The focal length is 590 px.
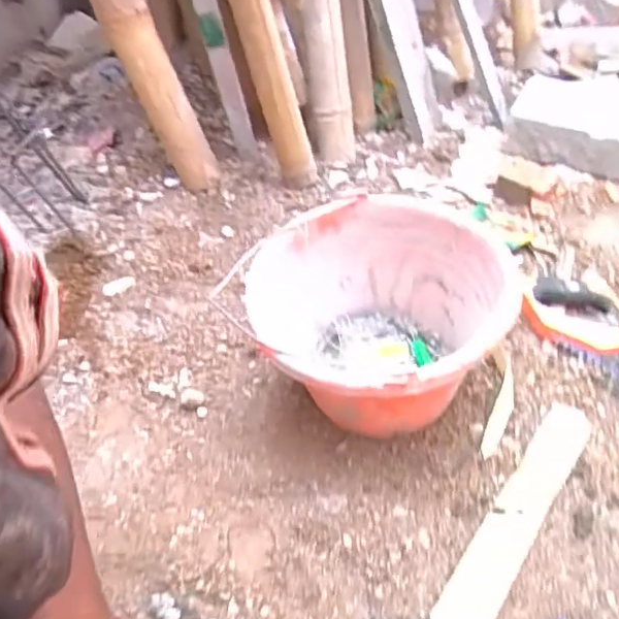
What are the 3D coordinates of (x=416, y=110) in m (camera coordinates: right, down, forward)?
(0.183, -0.340, 1.010)

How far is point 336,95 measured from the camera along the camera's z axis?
91.2cm

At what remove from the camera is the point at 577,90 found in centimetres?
100.8

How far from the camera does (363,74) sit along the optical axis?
1.068 metres

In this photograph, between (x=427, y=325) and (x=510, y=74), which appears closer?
(x=427, y=325)

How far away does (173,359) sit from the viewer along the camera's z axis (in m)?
0.671

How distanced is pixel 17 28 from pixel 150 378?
108.7cm

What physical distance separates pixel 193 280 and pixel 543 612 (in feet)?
1.780

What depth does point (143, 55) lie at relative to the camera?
0.802 m

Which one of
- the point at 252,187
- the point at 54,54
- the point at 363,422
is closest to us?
the point at 363,422

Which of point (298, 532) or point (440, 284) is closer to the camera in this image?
point (298, 532)

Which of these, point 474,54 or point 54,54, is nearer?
point 474,54

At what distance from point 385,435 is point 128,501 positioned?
251 mm

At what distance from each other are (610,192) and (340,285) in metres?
0.480

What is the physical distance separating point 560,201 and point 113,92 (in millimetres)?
866

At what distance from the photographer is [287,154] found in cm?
86.7

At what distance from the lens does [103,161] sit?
3.147ft

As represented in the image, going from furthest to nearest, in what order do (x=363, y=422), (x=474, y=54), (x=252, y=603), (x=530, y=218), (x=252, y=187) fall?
(x=474, y=54)
(x=252, y=187)
(x=530, y=218)
(x=363, y=422)
(x=252, y=603)

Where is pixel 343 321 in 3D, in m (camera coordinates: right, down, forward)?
(0.038, 0.014, 0.664)

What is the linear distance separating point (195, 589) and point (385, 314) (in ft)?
1.130

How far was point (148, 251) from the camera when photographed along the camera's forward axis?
31.92 inches

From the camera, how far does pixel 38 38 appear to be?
1.415m

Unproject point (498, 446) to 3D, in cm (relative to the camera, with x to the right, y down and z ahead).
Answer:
(18.6, 13.4, 56.3)
